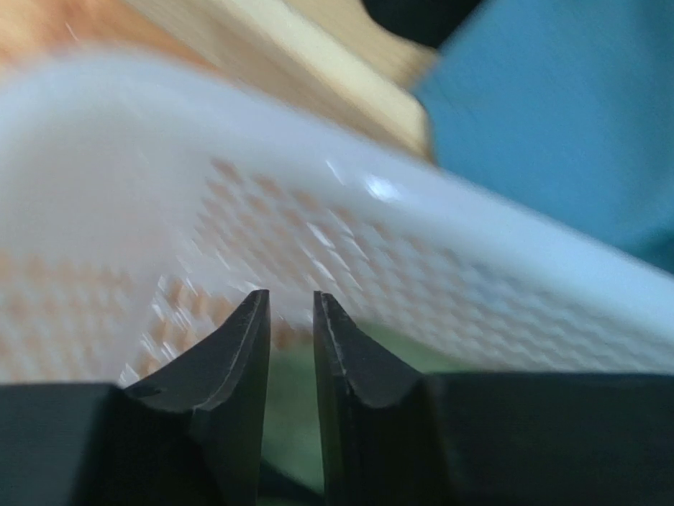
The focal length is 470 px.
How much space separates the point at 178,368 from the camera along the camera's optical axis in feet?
0.282

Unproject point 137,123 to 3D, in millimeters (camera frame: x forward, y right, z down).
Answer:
(97, -43, -28)

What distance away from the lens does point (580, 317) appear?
130 mm

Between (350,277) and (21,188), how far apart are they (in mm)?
99

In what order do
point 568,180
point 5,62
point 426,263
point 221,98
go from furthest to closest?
point 5,62, point 568,180, point 426,263, point 221,98

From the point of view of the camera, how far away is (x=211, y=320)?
0.188 m

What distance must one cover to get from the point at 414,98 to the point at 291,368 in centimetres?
11.4

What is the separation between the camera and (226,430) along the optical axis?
7.3cm

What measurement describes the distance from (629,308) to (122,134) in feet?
0.416

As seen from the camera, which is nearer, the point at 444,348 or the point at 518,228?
the point at 518,228

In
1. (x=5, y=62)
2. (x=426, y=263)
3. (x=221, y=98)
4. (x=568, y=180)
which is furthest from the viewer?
(x=5, y=62)

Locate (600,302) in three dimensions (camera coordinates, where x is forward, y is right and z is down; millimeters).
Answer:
(119, 64, 12)

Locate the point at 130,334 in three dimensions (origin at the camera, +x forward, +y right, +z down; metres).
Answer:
(0.173, -0.080, 0.032)

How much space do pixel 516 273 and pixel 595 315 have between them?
0.086 feet

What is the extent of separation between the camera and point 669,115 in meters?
0.144

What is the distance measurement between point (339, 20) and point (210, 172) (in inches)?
4.95

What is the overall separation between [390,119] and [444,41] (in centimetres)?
7.4

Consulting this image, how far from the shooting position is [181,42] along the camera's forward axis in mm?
191

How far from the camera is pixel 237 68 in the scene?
0.188 meters

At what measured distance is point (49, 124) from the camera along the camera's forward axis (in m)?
0.088

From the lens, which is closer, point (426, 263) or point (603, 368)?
point (426, 263)

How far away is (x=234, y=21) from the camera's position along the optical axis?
159 mm
